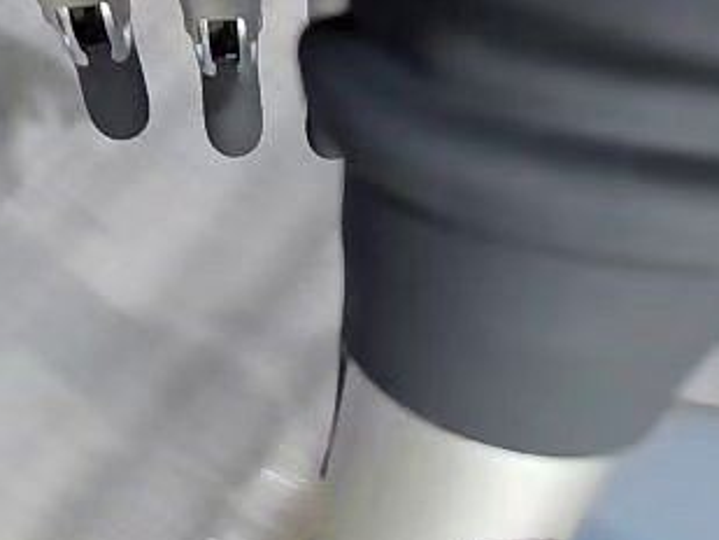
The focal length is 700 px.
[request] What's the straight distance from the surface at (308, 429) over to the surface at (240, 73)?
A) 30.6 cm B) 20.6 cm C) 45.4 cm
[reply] C
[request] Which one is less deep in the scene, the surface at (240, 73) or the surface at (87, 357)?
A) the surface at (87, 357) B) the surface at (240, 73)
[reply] B
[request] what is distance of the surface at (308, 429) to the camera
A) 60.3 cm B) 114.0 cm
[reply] A
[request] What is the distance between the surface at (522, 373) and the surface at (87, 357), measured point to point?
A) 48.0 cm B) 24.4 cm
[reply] A
